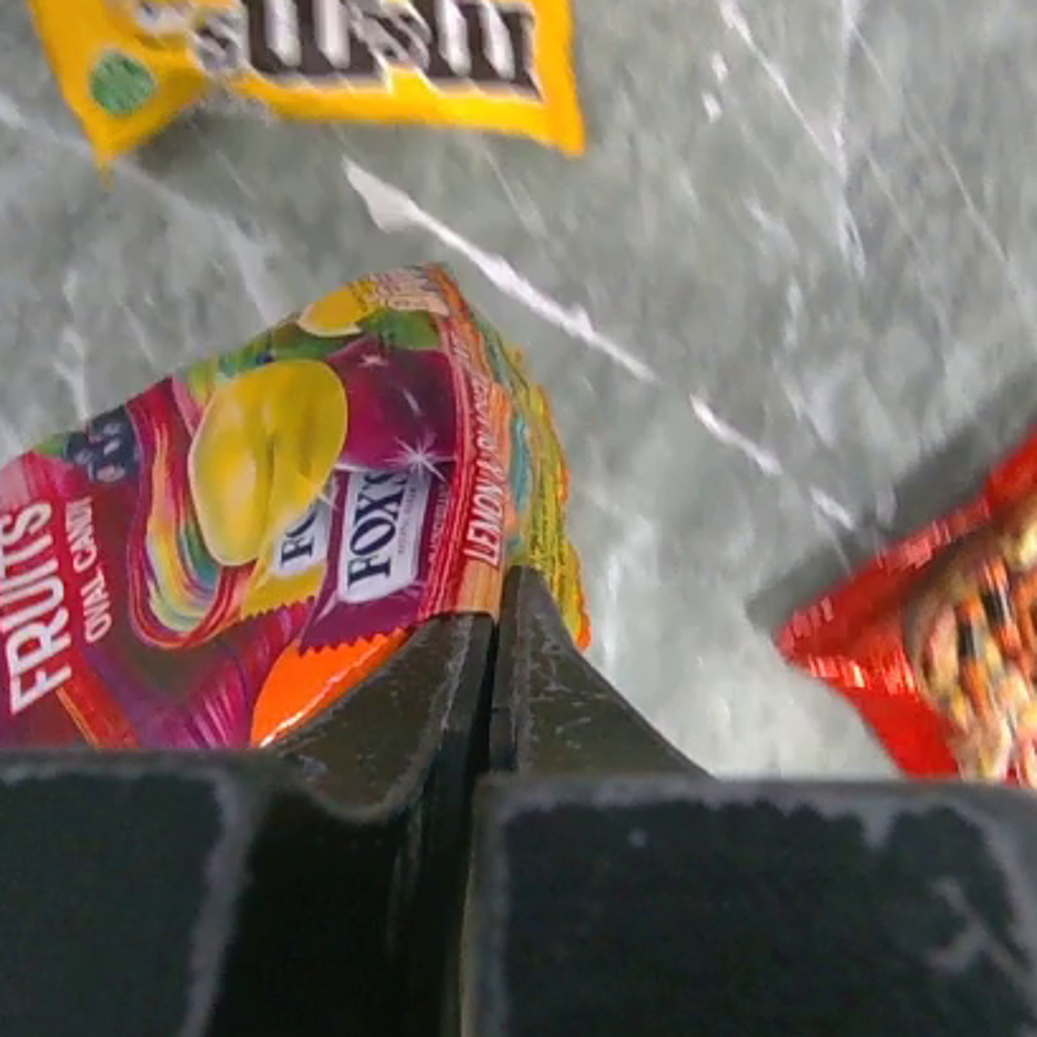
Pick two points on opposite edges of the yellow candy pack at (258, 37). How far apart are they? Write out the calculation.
Physical size ≈ 12.8 cm
Endpoints: (45, 45), (572, 26)
Size in pixels = √((572 − 45)² + (45 − 26)²) = 527 px
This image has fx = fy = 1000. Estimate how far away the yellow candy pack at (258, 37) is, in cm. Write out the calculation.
Distance = focal length × physical size ÷ size in pixels = 1000 × 12.8 ÷ 527 = 24.3 cm
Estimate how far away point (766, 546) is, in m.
0.28
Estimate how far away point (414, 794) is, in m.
0.07
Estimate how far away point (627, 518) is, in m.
0.28
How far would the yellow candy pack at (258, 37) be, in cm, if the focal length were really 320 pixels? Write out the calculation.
Distance = focal length × physical size ÷ size in pixels = 320 × 12.8 ÷ 527 = 7.8 cm
